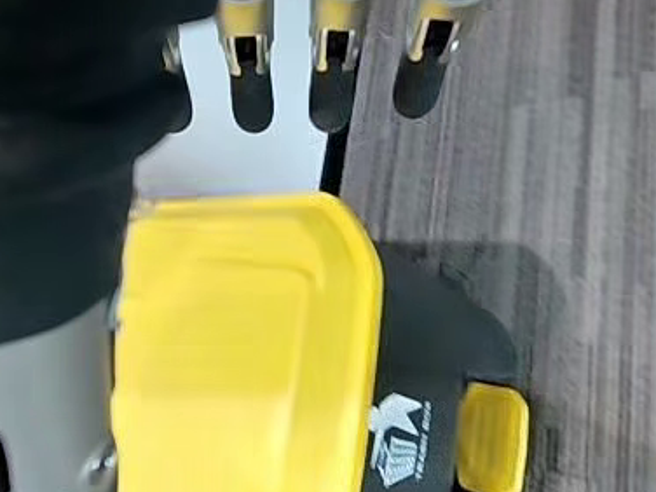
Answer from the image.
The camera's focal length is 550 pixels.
How far does the camera sit from the point at (381,173)? No need to be exact. -> 86 centimeters
Quick one: depth of the point at (409,339)? No need to be exact. -> 48 centimeters
Please report the distance between the lens and the point at (67,152). No need to be exact. -> 5 centimeters
what depth is the point at (646,395) at
No need to be exact. -> 63 centimeters
At what distance from the camera does the point at (346,342) appear? No need to be exact. -> 35 centimeters
